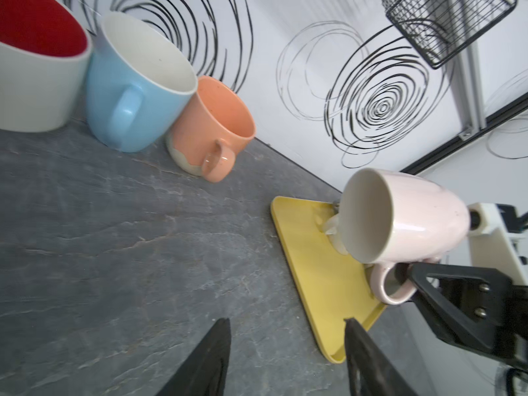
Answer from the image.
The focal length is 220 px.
Query: If the pink mug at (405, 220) were removed, would the number of items to the right of the gripper, from the camera's view, go down?
Result: yes
Query: Which half of the frame is the better place to drop a tool that must not touch the pink mug, left or right?
Result: left
